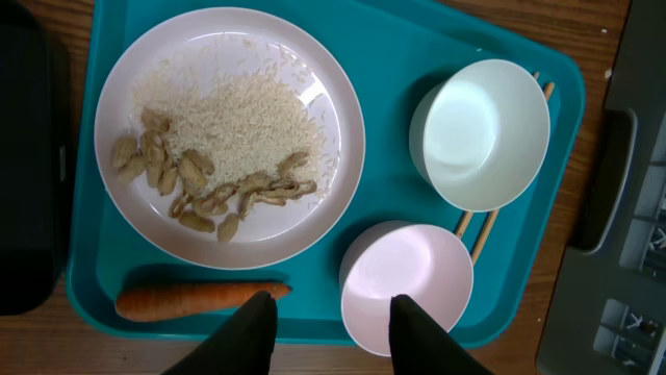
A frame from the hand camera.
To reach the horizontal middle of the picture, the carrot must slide right.
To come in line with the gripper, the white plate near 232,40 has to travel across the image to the right.
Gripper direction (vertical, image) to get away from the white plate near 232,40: down.
